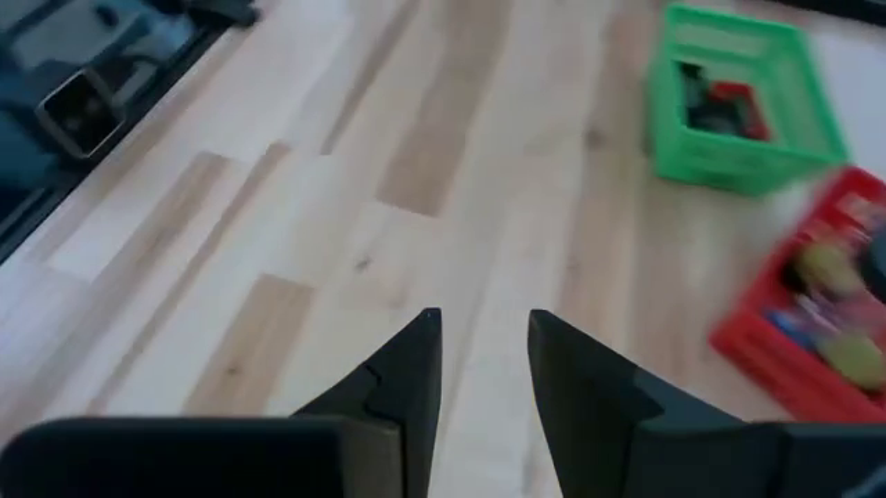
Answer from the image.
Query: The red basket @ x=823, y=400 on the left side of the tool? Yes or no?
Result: No
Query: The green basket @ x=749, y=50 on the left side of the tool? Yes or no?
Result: No
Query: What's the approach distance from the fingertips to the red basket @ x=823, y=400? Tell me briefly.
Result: Still 0.091m.
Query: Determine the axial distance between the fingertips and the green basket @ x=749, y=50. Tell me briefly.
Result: Estimated 0.317m.
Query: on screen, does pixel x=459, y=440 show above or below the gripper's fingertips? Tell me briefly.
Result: In the photo, pixel x=459, y=440 is below the gripper's fingertips.
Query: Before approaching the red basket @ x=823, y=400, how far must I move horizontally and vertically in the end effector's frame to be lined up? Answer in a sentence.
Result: It's 0.183m right and 0.096m down in the gripper's frame.
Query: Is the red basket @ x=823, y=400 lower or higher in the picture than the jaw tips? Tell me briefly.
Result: The red basket @ x=823, y=400 is lower in the picture.
